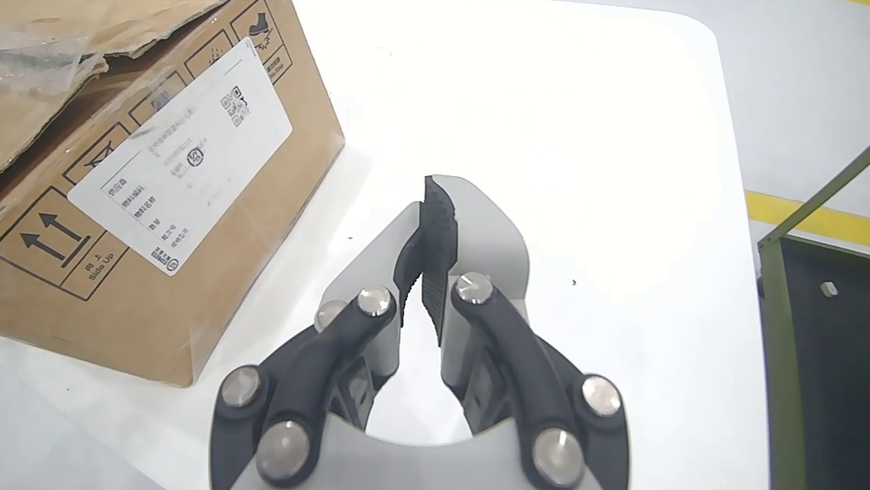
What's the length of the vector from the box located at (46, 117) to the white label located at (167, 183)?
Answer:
2.3 in
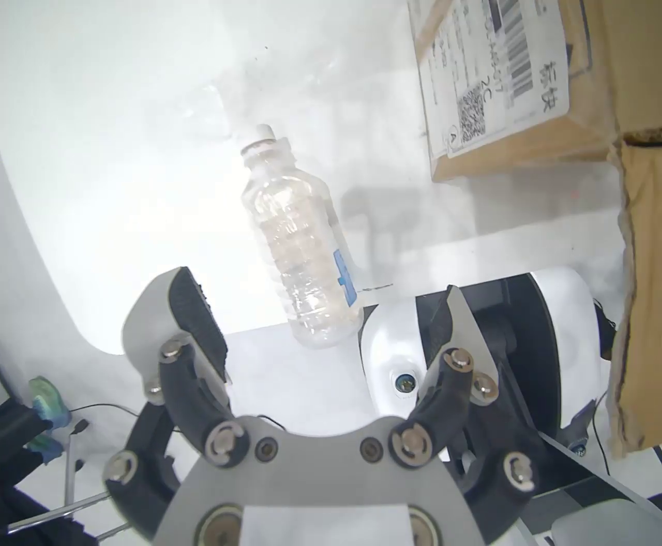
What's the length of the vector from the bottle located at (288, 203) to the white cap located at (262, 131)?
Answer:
2.2 in
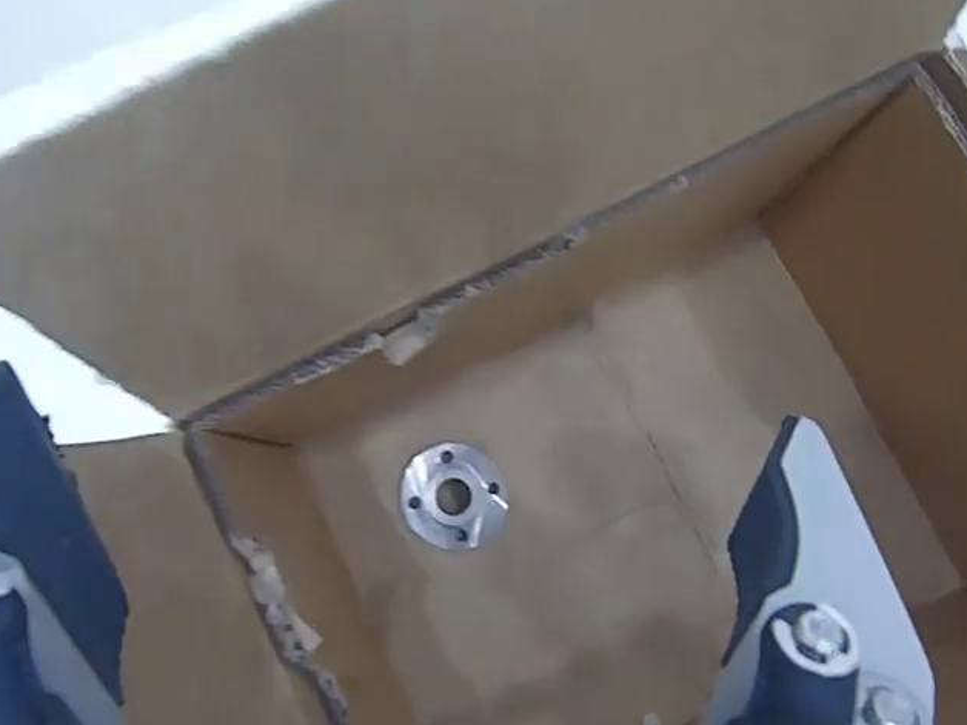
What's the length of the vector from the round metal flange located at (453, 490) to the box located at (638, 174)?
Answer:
8.0 in
